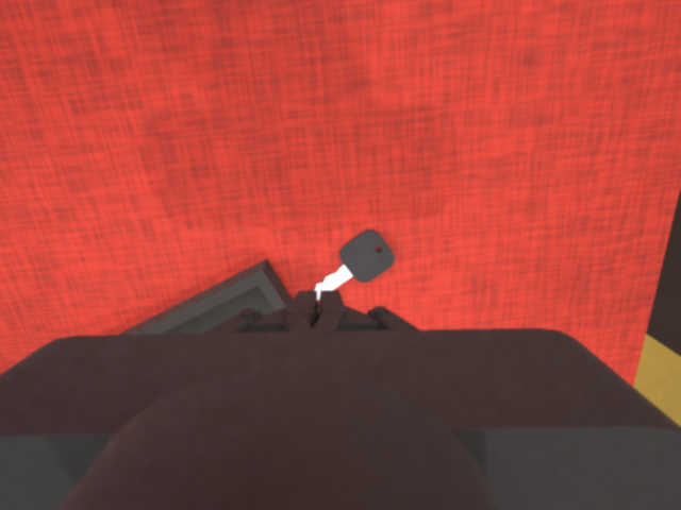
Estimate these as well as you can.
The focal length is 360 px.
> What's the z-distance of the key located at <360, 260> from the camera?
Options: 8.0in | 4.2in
8.0in
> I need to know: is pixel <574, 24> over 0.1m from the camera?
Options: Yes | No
Yes
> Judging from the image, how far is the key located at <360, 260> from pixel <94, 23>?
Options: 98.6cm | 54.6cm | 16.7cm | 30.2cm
16.7cm
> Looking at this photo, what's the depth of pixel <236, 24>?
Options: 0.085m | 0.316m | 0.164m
0.164m
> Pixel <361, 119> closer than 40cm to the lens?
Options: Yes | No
Yes
